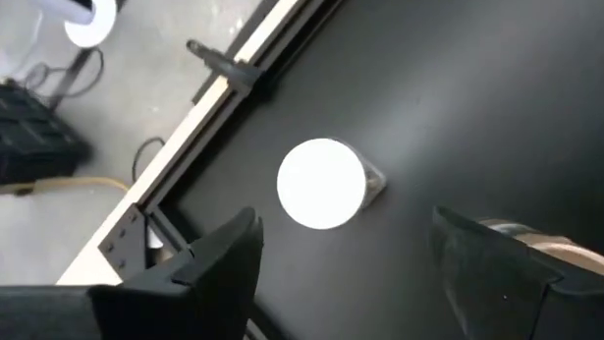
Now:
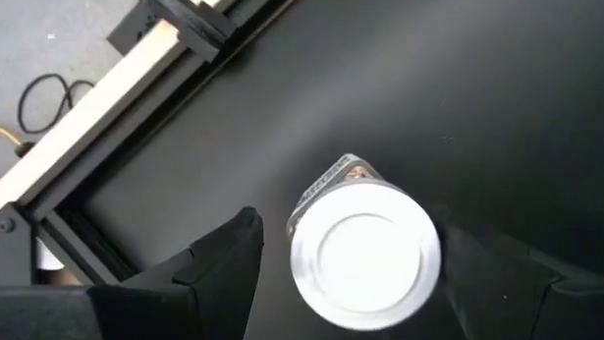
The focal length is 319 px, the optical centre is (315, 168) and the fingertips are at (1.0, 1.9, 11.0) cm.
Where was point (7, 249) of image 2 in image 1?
[131, 233]
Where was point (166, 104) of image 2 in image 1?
[223, 129]
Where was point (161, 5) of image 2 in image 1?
[217, 66]
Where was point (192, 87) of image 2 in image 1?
[239, 116]
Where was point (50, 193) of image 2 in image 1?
[155, 195]
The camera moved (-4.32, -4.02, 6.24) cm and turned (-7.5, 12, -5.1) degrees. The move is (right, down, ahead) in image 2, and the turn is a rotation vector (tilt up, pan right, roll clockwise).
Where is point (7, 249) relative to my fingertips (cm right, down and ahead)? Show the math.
Same point in image 1: (131, 233)
Lens distortion: small
Without the rotation = (131, 233) rotated by (7.5, -12, 5.1) degrees = (28, 175)
Disparity in y = 175 - 249 = -74 px
Pixels from centre = 175 - 168 = 7 px
Depth = (focal length * move down - pixels from centre * move ahead) / disparity = (319 * (-4.02) - 7 * 6.24) / (-74) = (-1282.38 - 43.68) / (-74) = -1326.06 / (-74) = 17.9 cm
Right of the camera ~ -17.5 cm
Down from the camera ~ 4.6 cm
From the fingertips = (right, down, depth) - fingertips = (-17.5, 4.6, 17.9) - (1.0, 1.9, 11.0) = (-18.5, 2.7, 6.9) cm
Between the fingers? no
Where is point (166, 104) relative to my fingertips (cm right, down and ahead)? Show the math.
Same point in image 1: (223, 129)
Lens distortion: small
Without the rotation = (223, 129) rotated by (7.5, -12, 5.1) degrees = (147, 68)
Disparity in y = 68 - 104 = -36 px
Pixels from centre = 68 - 168 = -100 px
Depth = (focal length * move down - pixels from centre * move ahead) / disparity = (319 * (-4.02) - (-100) * 6.24) / (-36) = (-1282.38 - (-624)) / (-36) = -658.38 / (-36) = 18.3 cm
Right of the camera = (x - centre x) * depth / focal length = (166 - 315) * 18.3 / 319 = -8.5 cm
Down from the camera = (y - centre y) * depth / focal length = (104 - 168) * 18.3 / 319 = -3.7 cm
From the fingertips = (right, down, depth) - fingertips = (-8.5, -3.7, 18.3) - (1.0, 1.9, 11.0) = (-9.5, -5.6, 7.3) cm
Between the fingers? no
